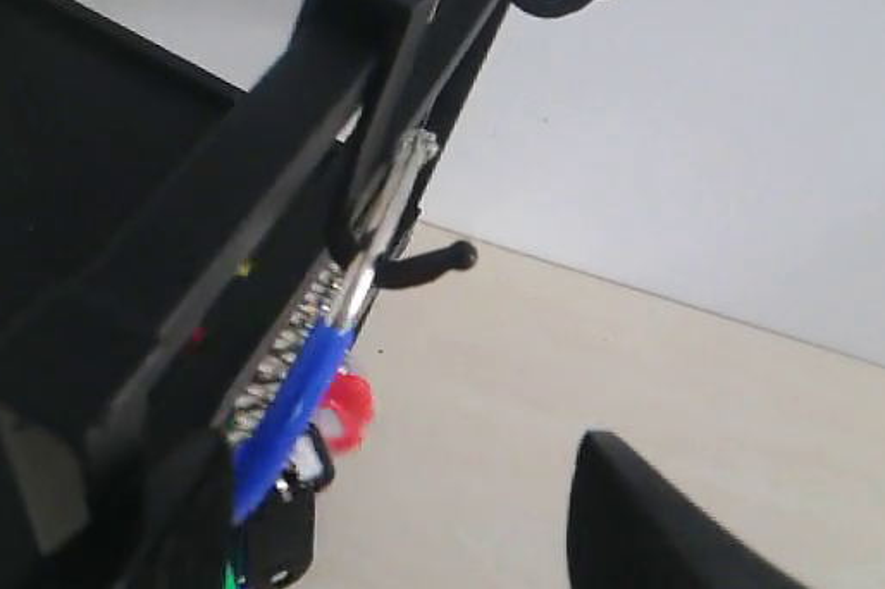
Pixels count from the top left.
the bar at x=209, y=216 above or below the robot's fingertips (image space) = above
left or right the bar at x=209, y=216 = left
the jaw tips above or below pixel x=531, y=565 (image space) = above
